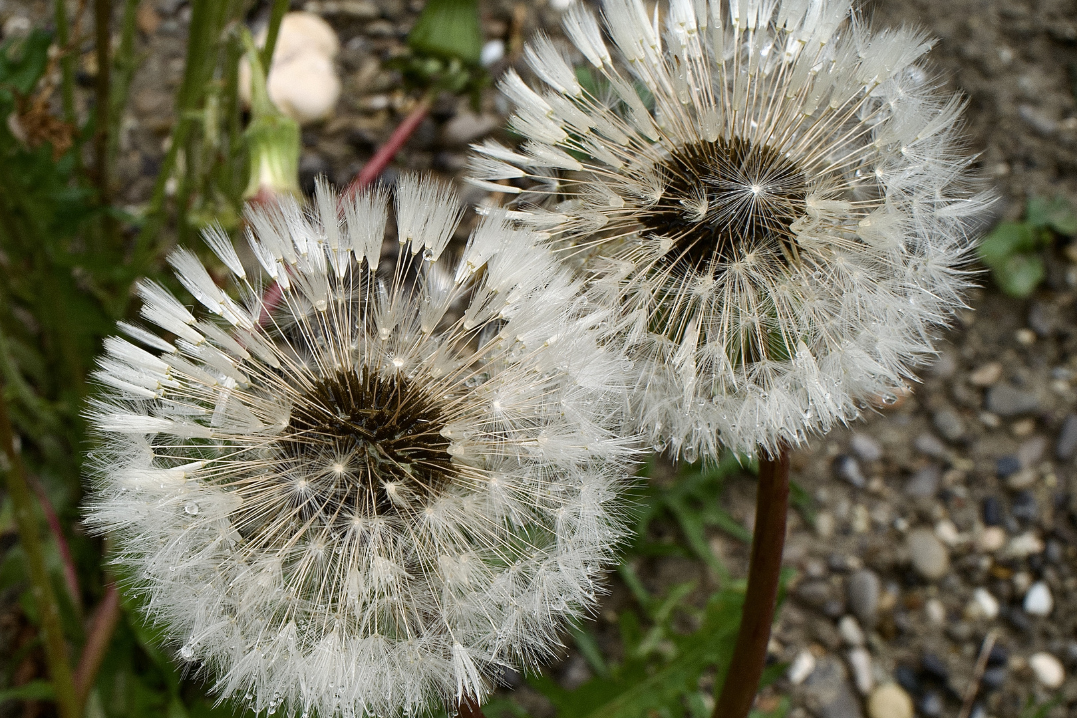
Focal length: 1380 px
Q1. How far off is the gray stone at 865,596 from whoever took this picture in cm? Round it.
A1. 19 cm.

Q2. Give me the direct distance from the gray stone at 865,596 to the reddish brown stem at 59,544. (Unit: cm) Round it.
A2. 11 cm.

